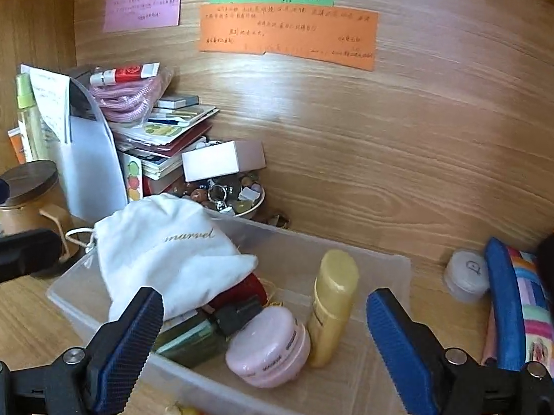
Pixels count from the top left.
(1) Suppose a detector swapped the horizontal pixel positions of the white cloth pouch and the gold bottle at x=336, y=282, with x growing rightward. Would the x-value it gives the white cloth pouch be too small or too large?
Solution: too large
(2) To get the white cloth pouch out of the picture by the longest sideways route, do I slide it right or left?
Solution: right
